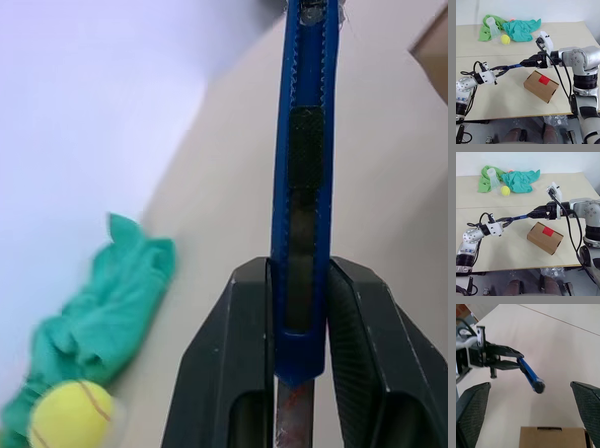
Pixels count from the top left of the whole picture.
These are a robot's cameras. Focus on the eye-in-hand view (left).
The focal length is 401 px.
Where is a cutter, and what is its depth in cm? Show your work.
Location: (303, 172)
Edges: (272, 233), (330, 236)
Apparent span = √((330 − 272)² + (236 − 233)²) = 58 px
Physical span ≈ 1.3 cm
Distance from the camera = focal length × physical span ÷ apparent span = 401 × 1.3 ÷ 58 = 9.0 cm
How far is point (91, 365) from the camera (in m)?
0.386
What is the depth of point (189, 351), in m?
0.066
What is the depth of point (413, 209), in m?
0.236
